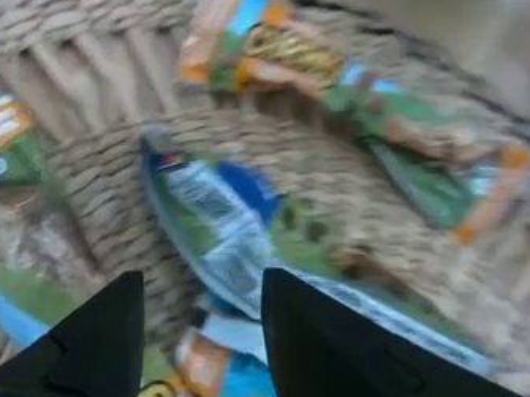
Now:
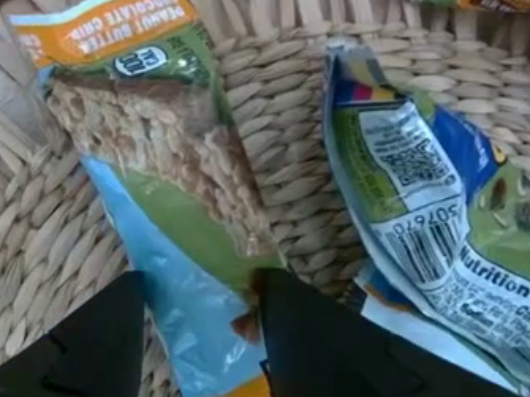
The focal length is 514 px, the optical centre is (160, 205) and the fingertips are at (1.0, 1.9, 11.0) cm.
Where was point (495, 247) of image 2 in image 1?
[295, 257]
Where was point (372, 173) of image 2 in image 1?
[189, 216]
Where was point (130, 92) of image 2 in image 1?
out of view
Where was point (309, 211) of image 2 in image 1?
[157, 258]
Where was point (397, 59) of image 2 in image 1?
[200, 133]
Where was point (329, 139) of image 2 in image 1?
[154, 198]
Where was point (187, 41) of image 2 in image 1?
[23, 147]
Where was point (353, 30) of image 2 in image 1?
[165, 117]
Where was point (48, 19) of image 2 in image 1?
out of view
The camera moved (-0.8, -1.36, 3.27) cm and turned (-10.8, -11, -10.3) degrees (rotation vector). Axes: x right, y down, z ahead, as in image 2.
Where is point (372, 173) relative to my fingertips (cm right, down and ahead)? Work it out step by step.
In image 1: (189, 216)
Lens distortion: small
Corrected for the turn = (189, 216) rotated by (10.8, 11, 10.3) degrees = (298, 132)
Parallax in x = 298 − 372 = -74 px
Pixels from centre = 298 − 160 = 138 px
Depth = (focal length × move right − pixels from centre × move ahead) / parallax = (514 × (-0.8) − 138 × 3.27) / (-74) = (-411.2 − 451.26) / (-74) = -862.46 / (-74) = 11.7 cm
Right of the camera = (x − centre x) × depth / focal length = (372 − 160) × 11.7 / 514 = 4.8 cm
Down from the camera = (y − centre y) × depth / focal length = (173 − 205) × 11.7 / 514 = -0.7 cm
From the fingertips = (right, down, depth) − fingertips = (4.8, -0.7, 11.7) − (1.0, 1.9, 11.0) = (3.8, -2.6, 0.7) cm
Is that point where the fingertips would close? no
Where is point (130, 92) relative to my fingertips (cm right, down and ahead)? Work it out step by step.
In image 1: out of view, so can't triangulate
Depth by eye ≈ 10.9 cm
Right of the camera = (x − centre x) × depth / focal length = (130 − 160) × 10.9 / 514 = -0.6 cm
Down from the camera = (y − centre y) × depth / focal length = (92 − 205) × 10.9 / 514 = -2.4 cm
From the fingertips = (right, down, depth) − fingertips = (-0.6, -2.4, 10.9) − (1.0, 1.9, 11.0) = (-1.6, -4.3, -0.1) cm
Is that point where the fingertips would close? no
